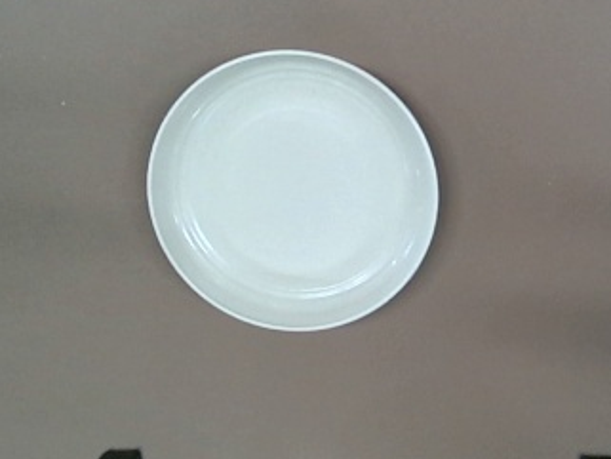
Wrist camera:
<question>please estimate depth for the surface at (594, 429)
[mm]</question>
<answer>I'd say 555 millimetres.</answer>
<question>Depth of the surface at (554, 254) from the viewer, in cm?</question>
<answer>51.9 centimetres, roughly.</answer>
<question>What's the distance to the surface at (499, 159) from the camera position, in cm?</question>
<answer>50.5 centimetres or so.</answer>
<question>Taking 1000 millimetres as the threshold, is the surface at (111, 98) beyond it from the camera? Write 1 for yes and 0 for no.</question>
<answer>0</answer>
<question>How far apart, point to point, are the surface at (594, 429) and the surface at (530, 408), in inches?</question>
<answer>approx 2.1 inches</answer>
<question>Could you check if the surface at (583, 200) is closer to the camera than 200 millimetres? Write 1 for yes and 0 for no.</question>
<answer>0</answer>
